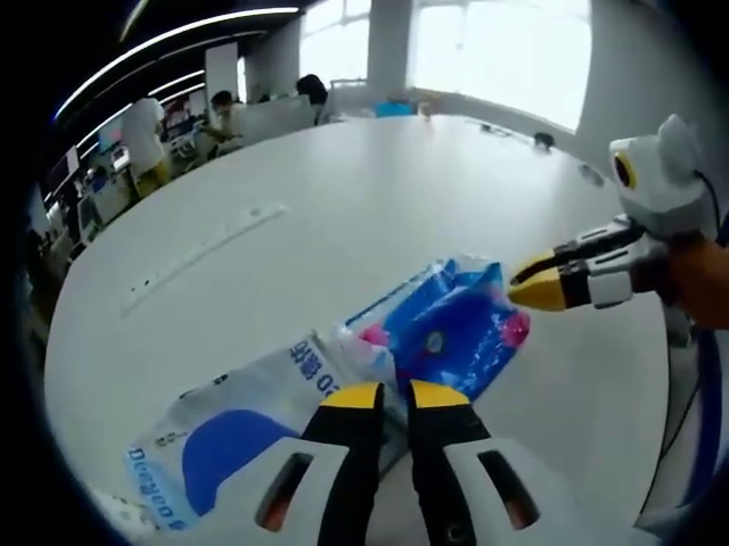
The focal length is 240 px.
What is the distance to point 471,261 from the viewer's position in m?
0.225

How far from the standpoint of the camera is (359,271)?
0.770 feet

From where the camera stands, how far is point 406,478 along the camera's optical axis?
11.2cm

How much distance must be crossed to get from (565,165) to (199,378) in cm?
120.2

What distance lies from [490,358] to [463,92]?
7.874ft

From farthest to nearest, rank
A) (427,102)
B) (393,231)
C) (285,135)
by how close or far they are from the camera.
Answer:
(427,102), (285,135), (393,231)

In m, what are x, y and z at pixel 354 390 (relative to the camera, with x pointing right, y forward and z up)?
(-0.014, 0.096, -0.048)

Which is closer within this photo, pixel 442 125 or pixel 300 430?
pixel 300 430

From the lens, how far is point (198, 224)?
300 mm

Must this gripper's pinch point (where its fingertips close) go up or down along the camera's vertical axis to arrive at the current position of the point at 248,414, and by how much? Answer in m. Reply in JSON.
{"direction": "down", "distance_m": 0.038}

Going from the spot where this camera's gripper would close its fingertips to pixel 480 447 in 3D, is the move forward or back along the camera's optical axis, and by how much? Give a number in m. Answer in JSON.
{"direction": "back", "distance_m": 0.068}

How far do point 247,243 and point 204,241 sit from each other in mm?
87

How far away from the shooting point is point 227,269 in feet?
0.759

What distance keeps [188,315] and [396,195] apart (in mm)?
323

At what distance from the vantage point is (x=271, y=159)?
50.6 centimetres

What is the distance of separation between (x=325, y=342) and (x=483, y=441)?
0.123m

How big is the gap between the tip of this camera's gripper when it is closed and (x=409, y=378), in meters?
0.024

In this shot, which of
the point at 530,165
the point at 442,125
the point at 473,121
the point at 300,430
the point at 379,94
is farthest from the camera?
the point at 379,94

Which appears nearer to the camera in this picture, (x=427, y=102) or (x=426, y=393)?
(x=426, y=393)

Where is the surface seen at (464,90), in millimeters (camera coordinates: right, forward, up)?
(694, 1624, 1740)

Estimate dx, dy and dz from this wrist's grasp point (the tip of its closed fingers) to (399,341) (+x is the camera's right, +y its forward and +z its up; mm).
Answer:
(9, 10, 16)

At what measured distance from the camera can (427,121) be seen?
3.160 feet

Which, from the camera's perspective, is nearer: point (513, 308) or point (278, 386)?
point (278, 386)

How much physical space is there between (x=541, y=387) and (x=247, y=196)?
19.21 inches

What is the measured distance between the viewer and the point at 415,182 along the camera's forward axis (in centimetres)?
39.3

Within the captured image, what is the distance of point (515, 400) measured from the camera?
14.6 centimetres

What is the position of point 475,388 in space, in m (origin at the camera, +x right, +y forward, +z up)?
(0.061, 0.149, -0.075)
